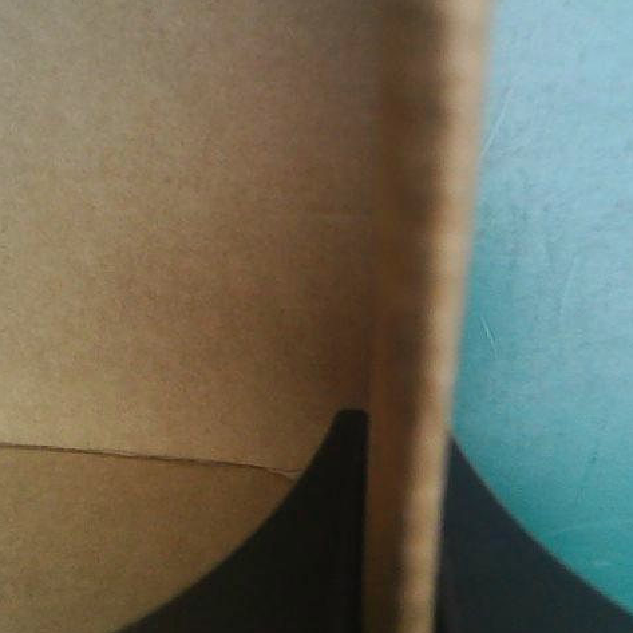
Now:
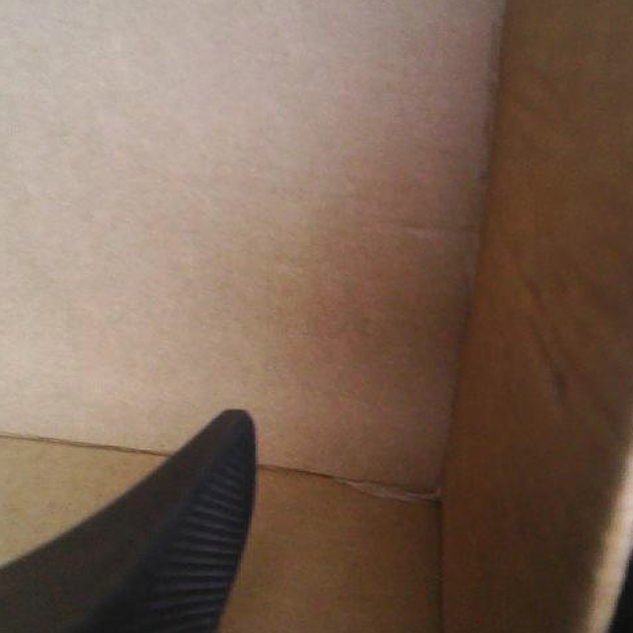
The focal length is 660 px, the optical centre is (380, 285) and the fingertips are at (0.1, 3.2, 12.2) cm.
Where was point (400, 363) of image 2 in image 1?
[324, 354]
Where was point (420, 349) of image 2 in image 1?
[343, 339]
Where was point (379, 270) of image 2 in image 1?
[290, 259]
